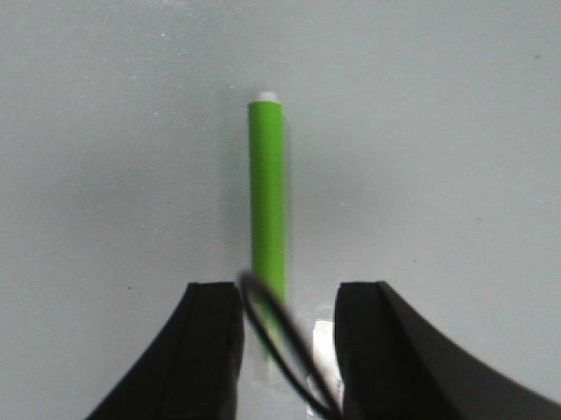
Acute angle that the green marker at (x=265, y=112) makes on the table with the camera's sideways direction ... 89°
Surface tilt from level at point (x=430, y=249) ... 0°
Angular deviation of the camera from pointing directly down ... 0°
